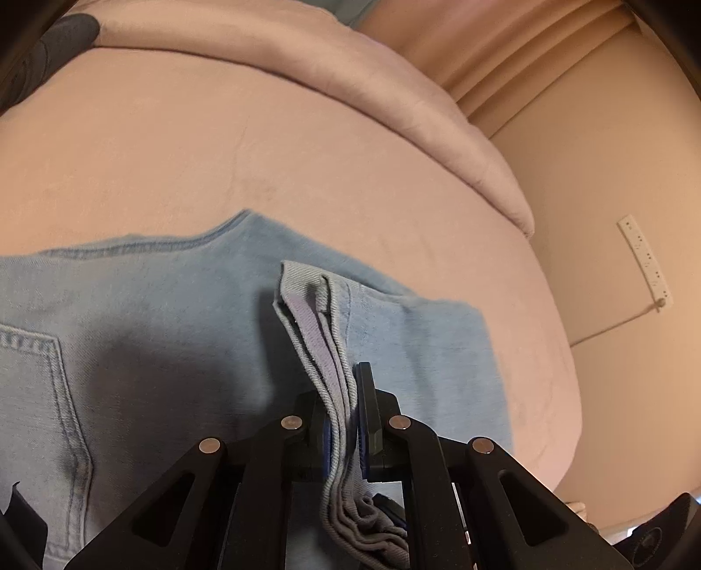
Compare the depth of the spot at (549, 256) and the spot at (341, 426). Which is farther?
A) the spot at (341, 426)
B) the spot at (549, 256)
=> B
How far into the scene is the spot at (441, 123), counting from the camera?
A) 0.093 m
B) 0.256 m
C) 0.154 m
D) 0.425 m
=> D
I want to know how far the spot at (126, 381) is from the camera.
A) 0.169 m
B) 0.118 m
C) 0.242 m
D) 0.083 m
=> D
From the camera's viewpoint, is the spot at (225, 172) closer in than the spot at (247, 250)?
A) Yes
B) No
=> B
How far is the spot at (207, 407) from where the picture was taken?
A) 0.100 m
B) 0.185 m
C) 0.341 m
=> A
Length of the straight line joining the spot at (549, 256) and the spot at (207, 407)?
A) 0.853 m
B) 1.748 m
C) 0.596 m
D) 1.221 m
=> D
